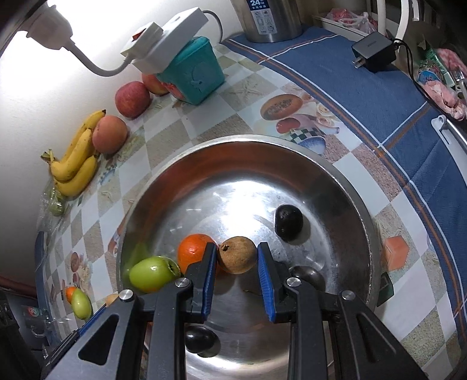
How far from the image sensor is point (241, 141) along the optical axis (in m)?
0.158

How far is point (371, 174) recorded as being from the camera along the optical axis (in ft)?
0.449

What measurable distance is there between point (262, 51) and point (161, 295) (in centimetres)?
37.1

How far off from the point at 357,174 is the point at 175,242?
7.60 inches

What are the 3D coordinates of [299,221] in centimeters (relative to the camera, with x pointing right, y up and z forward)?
(4.9, -2.4, 13.2)

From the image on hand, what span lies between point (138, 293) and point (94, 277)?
5.35 inches

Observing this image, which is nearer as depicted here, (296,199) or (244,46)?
(296,199)

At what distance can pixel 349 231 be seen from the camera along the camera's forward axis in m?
0.113

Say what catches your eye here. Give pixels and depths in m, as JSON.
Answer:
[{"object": "orange", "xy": [192, 252], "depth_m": 0.131}, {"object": "bowl", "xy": [350, 186], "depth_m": 0.112}]

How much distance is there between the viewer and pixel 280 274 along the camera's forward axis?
86 mm

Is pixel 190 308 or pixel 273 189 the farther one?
pixel 273 189

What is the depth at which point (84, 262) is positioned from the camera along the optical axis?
23.2cm

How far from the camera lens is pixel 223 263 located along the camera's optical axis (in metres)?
0.115

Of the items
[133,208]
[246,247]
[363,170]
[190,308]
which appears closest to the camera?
[190,308]

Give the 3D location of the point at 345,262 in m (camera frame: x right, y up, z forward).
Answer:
(0.084, -0.054, 0.112)

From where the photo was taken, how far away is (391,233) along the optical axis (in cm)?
11.2

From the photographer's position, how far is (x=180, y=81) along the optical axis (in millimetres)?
211

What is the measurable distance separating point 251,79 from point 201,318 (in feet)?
0.934
